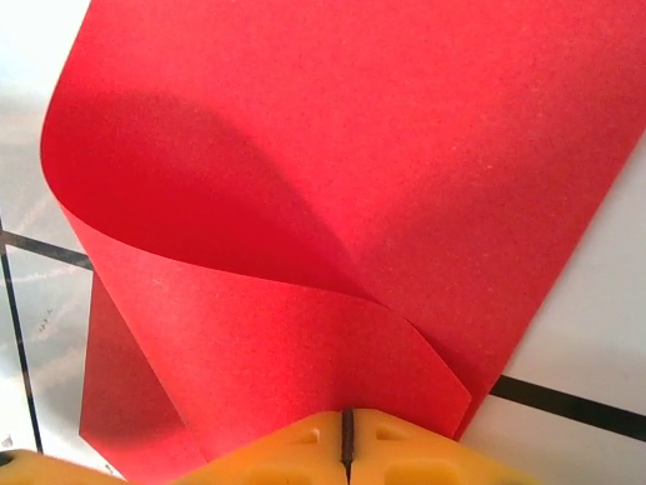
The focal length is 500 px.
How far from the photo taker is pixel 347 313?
0.084m

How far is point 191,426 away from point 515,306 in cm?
7.2

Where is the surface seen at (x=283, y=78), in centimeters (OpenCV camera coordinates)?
(-0.6, -2.7, 8.2)

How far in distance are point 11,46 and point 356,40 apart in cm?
9.5

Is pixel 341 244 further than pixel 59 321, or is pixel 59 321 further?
pixel 59 321

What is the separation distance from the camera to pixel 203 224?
0.094 meters

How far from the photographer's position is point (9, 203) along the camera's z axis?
0.140m

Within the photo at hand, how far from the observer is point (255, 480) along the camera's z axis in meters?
0.069

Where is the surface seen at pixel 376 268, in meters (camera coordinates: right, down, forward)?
(0.009, 0.004, 0.081)

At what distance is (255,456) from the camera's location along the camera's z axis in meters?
0.071

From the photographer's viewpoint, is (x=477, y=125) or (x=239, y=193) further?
(x=239, y=193)

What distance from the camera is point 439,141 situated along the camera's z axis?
0.071m

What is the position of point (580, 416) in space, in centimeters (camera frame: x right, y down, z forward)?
(3.8, 2.6, 7.0)

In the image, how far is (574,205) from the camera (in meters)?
0.064

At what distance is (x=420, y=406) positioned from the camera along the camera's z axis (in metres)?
0.082

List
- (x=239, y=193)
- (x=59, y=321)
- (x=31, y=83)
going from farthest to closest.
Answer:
(x=59, y=321), (x=31, y=83), (x=239, y=193)

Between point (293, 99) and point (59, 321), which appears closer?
point (293, 99)

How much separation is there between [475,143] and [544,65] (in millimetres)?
13

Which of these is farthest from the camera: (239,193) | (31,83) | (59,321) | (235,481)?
(59,321)

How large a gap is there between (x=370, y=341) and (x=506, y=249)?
0.092 feet

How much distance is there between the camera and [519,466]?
0.077m
